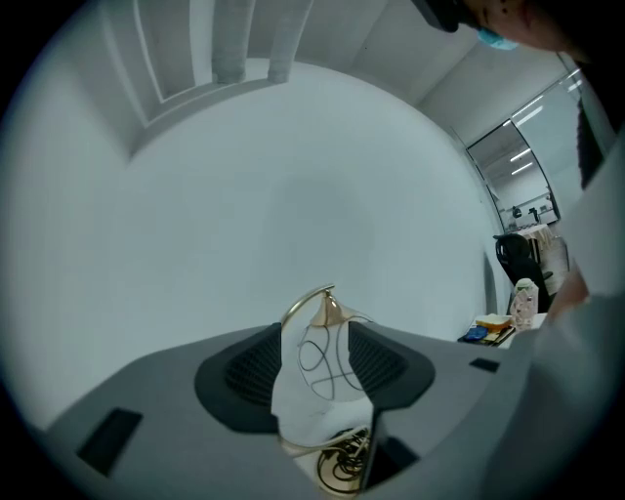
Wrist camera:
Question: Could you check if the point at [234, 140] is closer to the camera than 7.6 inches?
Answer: No.

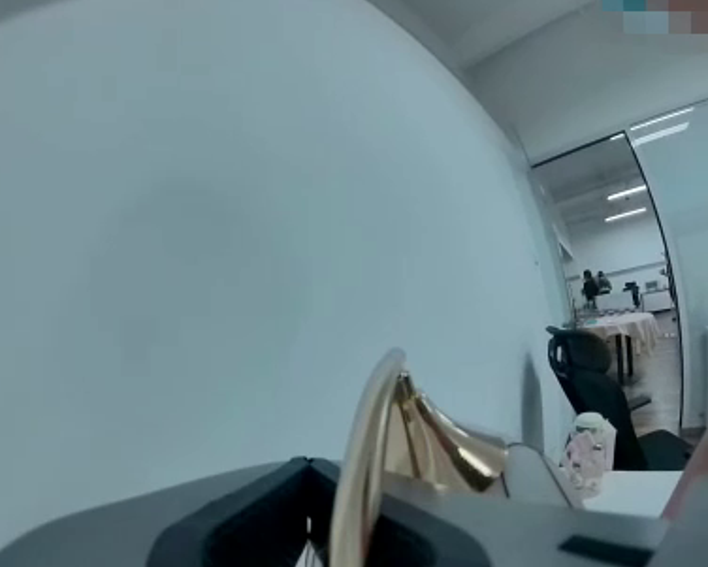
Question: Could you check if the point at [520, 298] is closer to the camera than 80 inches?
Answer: Yes.

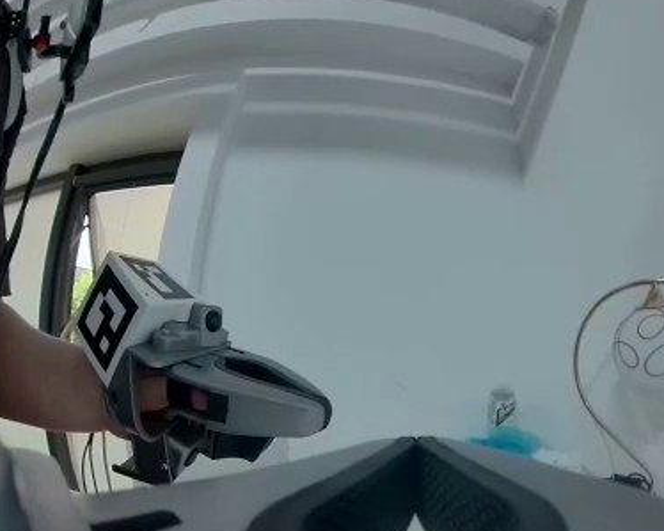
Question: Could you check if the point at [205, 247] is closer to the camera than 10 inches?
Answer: No.

